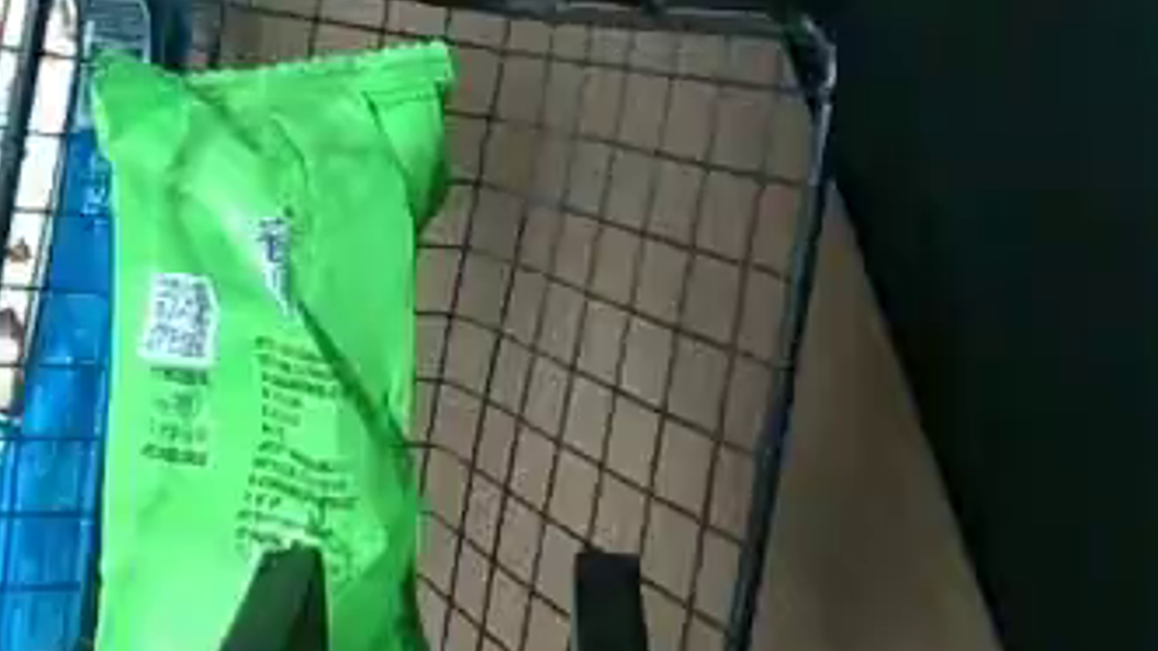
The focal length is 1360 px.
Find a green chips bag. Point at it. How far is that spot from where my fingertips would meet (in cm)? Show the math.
Where the fingertips would meet: at (458, 614), depth ≈ 15.6 cm
Green chips bag: at (267, 376), depth ≈ 17.5 cm
Ahead = object depth - fingertip depth = 17.5 - 15.6 = 1.9 cm
Right of the fingertips ≈ -2.6 cm
Down from the fingertips ≈ -2.4 cm
Straight-line distance = √(ahead² + right² + down²) = √(1.9² + (-2.6)² + (-2.4)²) = 4.0 cm
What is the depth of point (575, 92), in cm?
68.1
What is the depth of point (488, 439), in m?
0.677
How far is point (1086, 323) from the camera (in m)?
0.681
